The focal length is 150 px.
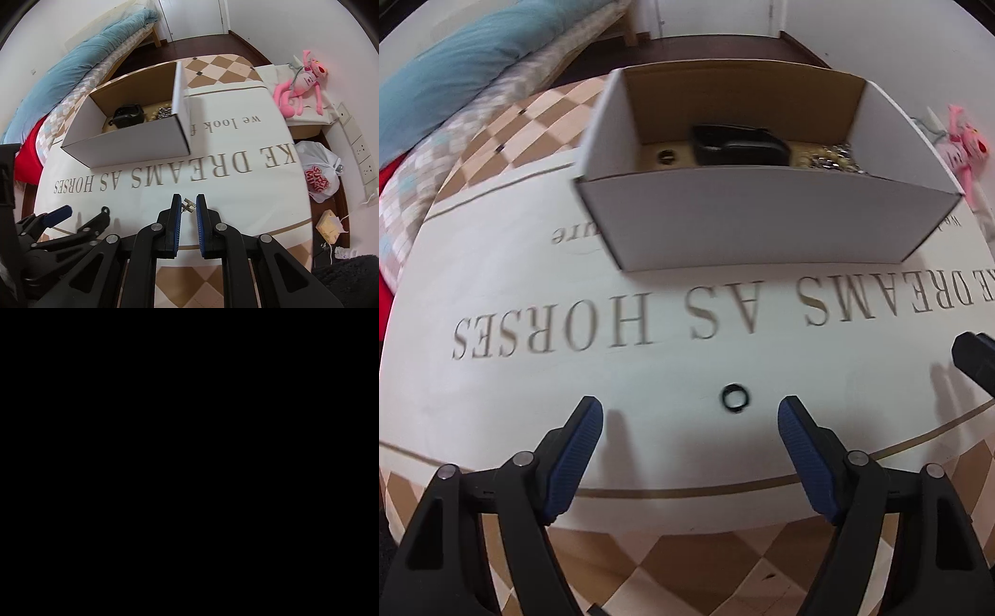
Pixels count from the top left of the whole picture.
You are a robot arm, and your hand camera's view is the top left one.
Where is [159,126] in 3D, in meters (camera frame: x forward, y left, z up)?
(0.132, 0.026, 0.032)

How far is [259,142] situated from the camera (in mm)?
172

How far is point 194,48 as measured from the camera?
4.476ft

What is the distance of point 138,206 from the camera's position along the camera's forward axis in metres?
0.166

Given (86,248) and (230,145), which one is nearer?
(86,248)

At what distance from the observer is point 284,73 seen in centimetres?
56.0

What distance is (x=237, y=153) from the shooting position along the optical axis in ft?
0.562

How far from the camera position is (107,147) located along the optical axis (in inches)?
6.19

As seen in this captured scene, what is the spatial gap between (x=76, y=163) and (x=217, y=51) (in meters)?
1.643

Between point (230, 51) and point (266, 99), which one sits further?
point (230, 51)

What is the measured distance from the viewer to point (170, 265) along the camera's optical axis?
127 mm

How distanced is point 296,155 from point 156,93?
0.233 m

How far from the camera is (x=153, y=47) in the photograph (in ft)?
5.573

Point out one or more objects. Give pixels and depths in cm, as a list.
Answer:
- small silver cross pendant (189, 205): 12.5 cm
- counter (248, 189): 14.9 cm
- cardboard box (133, 144): 15.6 cm

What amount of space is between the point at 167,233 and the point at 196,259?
0.083m

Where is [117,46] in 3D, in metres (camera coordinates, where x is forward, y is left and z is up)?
(0.660, 0.467, 0.765)

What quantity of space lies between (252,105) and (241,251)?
0.686 feet

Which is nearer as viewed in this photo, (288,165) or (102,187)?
(288,165)
